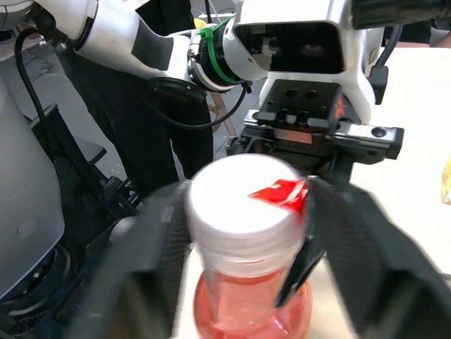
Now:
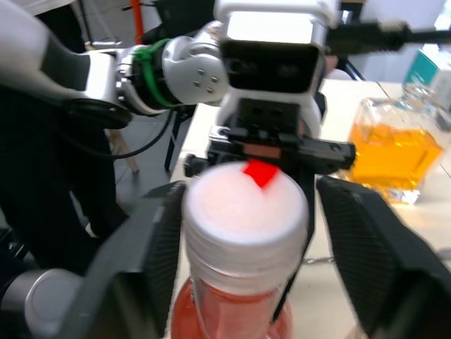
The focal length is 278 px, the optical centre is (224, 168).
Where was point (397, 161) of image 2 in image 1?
out of view
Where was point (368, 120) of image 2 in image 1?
out of view
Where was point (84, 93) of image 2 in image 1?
[165, 72]
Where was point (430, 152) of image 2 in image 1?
out of view
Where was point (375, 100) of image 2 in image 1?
out of view
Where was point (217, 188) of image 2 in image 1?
moved
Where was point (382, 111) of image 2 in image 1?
out of view
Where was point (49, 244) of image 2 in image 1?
hidden
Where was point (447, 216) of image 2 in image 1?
out of view
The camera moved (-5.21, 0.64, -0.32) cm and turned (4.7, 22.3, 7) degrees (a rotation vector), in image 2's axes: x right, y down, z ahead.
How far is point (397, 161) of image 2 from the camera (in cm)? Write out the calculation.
In image 1: out of view, so can't triangulate
Estimated depth ≈ 30.4 cm
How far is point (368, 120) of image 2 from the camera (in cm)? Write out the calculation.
In image 1: out of view, so can't triangulate
Estimated depth ≈ 30.7 cm
